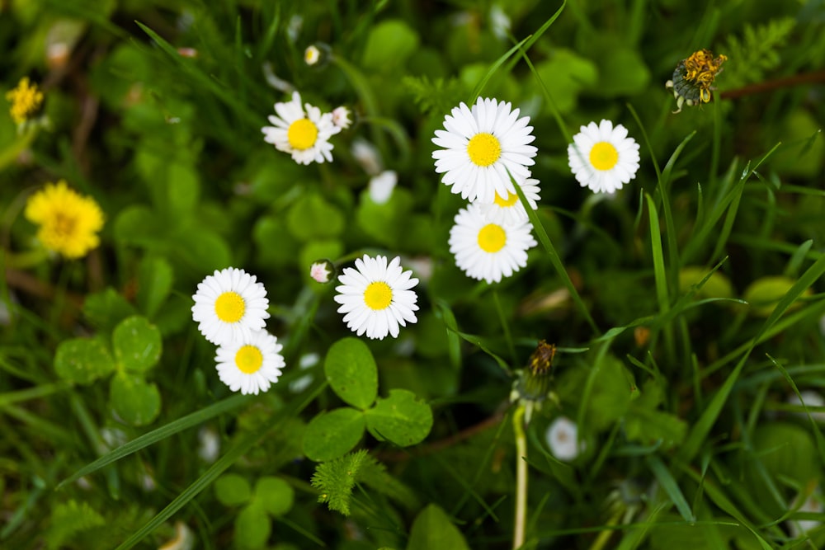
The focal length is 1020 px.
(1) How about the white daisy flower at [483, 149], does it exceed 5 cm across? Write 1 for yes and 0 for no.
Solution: 0
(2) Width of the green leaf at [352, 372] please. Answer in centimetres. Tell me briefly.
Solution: It measures about 1.2 cm.
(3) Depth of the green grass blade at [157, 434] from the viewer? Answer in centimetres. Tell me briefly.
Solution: Roughly 25.1 cm from the viewpoint.
